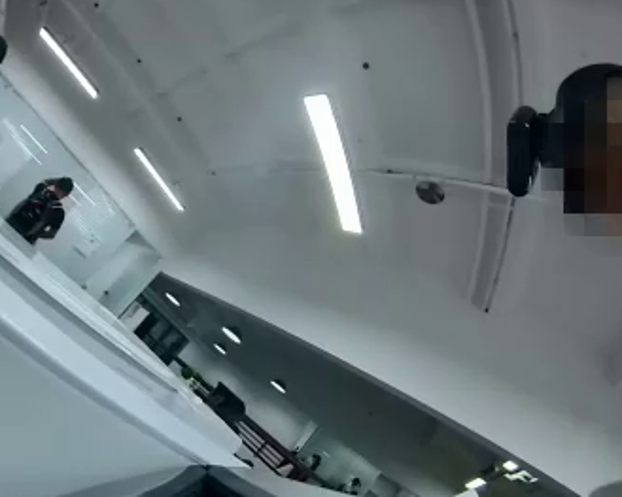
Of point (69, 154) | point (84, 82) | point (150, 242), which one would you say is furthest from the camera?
point (150, 242)

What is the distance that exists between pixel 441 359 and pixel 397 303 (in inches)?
32.71

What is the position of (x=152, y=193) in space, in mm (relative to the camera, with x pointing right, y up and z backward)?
(-2927, 1204, -5035)

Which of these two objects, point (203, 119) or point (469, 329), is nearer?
point (469, 329)

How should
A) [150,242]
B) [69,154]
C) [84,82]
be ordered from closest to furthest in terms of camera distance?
[84,82]
[69,154]
[150,242]

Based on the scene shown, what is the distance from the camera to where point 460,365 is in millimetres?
2921

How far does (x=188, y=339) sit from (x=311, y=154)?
13.866 ft

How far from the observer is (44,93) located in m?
3.359

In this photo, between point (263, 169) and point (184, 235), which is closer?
point (263, 169)

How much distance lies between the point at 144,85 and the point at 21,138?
86.26 inches

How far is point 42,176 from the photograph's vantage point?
3433 mm

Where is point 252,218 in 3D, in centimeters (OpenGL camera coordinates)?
(-99.2, 54.9, -507.2)

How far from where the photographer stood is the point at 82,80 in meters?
3.020

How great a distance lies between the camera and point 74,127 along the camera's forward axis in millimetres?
3833

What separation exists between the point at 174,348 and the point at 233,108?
438.0 centimetres

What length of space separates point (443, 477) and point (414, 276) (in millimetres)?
4898

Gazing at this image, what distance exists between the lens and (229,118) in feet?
12.517

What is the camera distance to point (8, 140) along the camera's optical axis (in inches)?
116.11

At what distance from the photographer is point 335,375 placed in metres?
5.549

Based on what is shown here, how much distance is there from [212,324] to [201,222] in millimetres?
2066

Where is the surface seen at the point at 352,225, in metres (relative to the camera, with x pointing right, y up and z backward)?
(0.364, 0.200, -2.685)

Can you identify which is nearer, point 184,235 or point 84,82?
point 84,82

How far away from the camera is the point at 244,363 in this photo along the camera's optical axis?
5.498m
